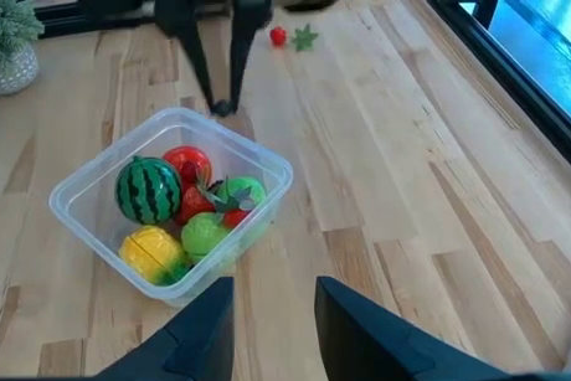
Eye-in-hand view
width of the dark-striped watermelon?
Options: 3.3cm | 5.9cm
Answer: 5.9cm
